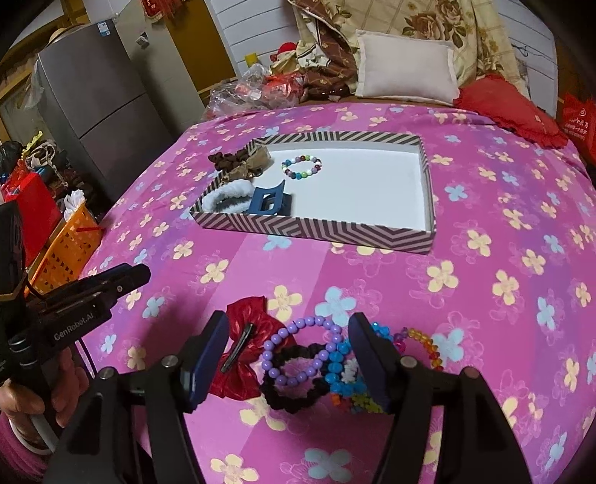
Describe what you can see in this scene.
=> A bed or table-like surface is covered with a pink and purple floral cloth, with a shallow striped box holding a beaded bracelet and several hair accessories. In front of it lie a red bow and a pile of colorful beaded bracelets, near the dark jaws of a gripper. Pillows, a gray refrigerator and an orange basket are in the background, and a hand holds another gripper on the left.
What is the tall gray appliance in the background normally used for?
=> It is a refrigerator, used to keep food and drinks cold.
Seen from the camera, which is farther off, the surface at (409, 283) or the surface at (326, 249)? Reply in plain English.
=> Between the surface at (409, 283) and the surface at (326, 249), the one lying at greater depth is the surface at (326, 249).
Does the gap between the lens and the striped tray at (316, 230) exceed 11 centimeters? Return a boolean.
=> true
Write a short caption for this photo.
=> Grippers beside colorful bracelets and hair accessories
